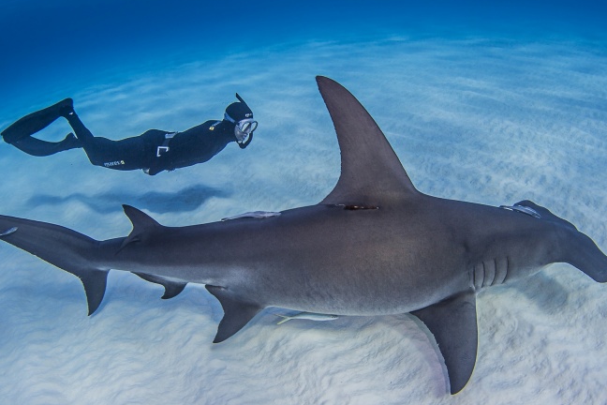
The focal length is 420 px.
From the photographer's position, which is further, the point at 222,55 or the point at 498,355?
the point at 222,55

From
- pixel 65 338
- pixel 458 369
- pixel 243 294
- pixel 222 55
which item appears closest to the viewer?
pixel 458 369

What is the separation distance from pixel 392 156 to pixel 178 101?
10161mm

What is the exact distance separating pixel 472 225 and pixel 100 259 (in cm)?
280

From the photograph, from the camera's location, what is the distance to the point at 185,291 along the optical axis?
13.6 ft

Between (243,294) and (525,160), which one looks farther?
(525,160)

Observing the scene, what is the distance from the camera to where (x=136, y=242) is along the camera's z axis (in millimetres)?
3144

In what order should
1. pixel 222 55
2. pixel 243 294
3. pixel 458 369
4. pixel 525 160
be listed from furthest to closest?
pixel 222 55 > pixel 525 160 > pixel 243 294 > pixel 458 369

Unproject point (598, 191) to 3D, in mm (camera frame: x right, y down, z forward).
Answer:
(3422, -121, 4725)

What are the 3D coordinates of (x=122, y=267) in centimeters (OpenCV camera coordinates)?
(-138, 50, 321)

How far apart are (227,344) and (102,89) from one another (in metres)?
17.8

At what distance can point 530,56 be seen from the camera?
13.1 metres

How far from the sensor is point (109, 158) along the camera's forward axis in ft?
21.6

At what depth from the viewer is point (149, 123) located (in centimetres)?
1037

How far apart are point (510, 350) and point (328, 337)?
135cm

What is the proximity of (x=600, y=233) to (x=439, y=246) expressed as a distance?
241cm

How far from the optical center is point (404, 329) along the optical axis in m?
3.19

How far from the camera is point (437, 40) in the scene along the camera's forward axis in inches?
689

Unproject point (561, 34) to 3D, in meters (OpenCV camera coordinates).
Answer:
(12.22, -7.92, 19.69)

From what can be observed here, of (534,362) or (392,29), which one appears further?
(392,29)

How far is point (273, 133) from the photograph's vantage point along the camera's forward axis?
8.05 meters

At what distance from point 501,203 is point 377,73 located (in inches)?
314

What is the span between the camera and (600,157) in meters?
5.58
